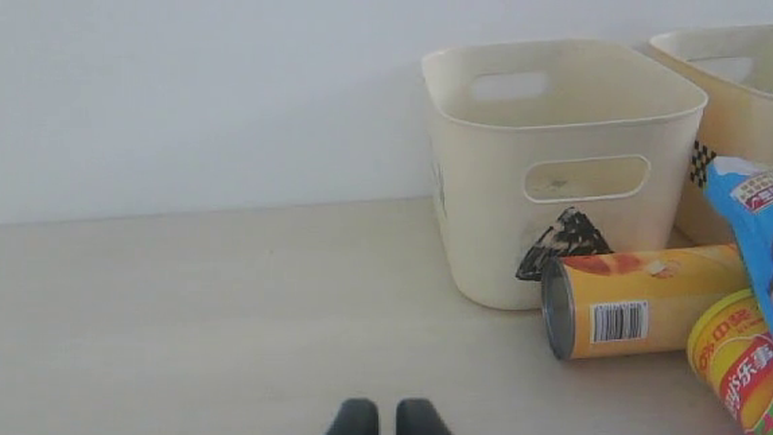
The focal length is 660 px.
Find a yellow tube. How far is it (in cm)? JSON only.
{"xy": [649, 305], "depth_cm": 40.3}
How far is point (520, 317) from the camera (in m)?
0.498
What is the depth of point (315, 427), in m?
0.406
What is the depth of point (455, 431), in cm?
39.8
